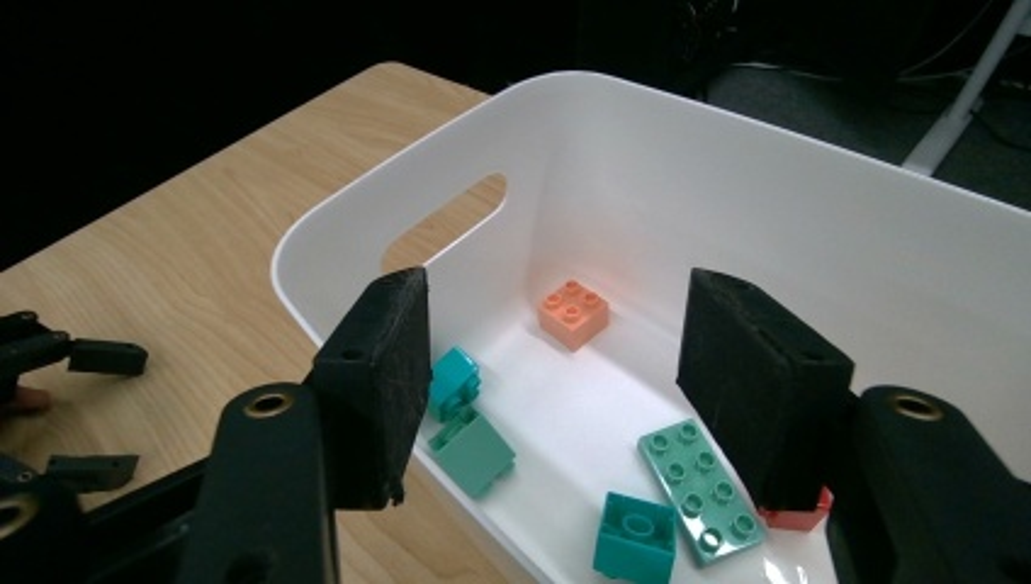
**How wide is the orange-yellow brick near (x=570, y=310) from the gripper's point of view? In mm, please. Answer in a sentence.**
To grasp the orange-yellow brick near (x=570, y=310), the gripper must open about 37 mm.

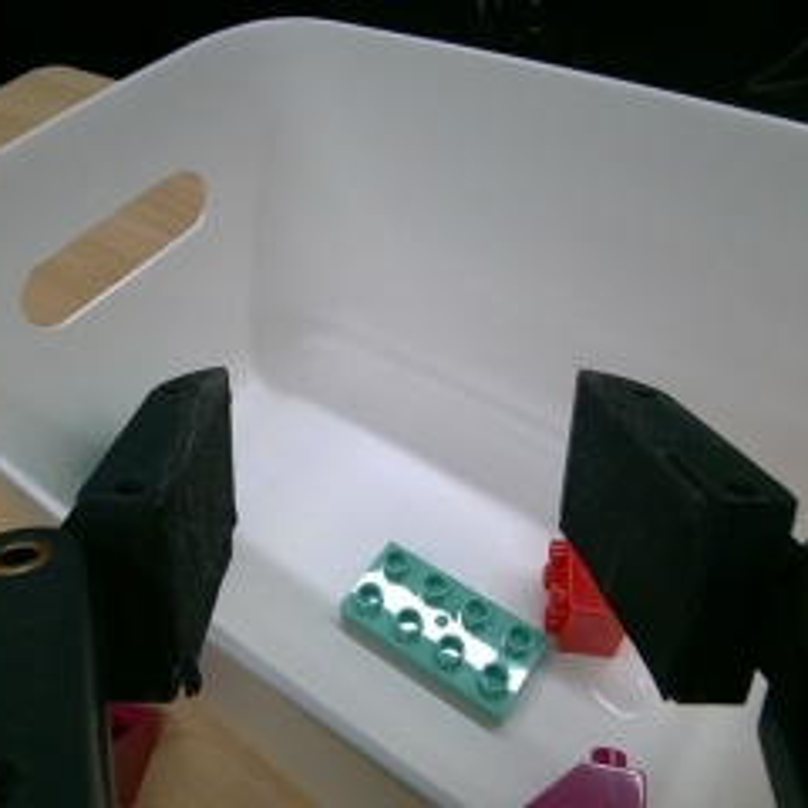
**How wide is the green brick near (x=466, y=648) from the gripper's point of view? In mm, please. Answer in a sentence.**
To grasp the green brick near (x=466, y=648), the gripper must open about 35 mm.

